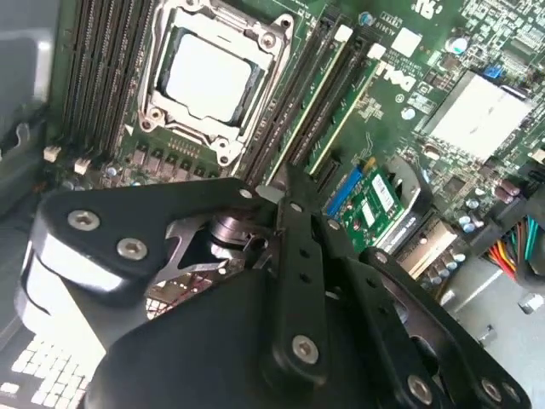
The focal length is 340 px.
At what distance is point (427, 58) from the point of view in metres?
0.20

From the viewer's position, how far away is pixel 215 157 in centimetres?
23.4

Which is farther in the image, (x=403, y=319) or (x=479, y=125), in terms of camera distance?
(x=479, y=125)

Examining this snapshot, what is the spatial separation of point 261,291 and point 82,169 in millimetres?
189

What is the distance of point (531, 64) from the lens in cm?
19.5

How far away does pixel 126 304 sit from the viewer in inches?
2.87

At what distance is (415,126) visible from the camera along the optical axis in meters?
0.22

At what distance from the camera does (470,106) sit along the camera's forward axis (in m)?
0.20

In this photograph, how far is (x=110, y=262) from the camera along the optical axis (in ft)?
0.23

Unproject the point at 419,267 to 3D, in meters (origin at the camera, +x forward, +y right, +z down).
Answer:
(0.260, 0.115, 0.050)

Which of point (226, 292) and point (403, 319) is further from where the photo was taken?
point (403, 319)

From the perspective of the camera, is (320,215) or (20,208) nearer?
(320,215)

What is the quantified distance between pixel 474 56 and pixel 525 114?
4.8 centimetres

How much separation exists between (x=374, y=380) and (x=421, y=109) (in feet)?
0.61

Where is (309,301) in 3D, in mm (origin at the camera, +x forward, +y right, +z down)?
(78, 9, 23)

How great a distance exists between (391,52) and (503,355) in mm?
205

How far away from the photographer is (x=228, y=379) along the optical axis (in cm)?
6.1

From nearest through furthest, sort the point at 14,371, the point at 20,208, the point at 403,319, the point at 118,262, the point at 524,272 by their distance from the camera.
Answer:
the point at 118,262
the point at 403,319
the point at 14,371
the point at 524,272
the point at 20,208

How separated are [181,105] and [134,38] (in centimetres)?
4.5

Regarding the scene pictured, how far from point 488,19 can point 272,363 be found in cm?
21.5

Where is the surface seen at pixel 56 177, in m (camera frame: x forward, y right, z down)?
(0.249, -0.160, -0.018)

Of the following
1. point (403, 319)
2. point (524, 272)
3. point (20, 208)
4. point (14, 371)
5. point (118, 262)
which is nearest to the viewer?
point (118, 262)

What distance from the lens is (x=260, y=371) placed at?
0.211 ft
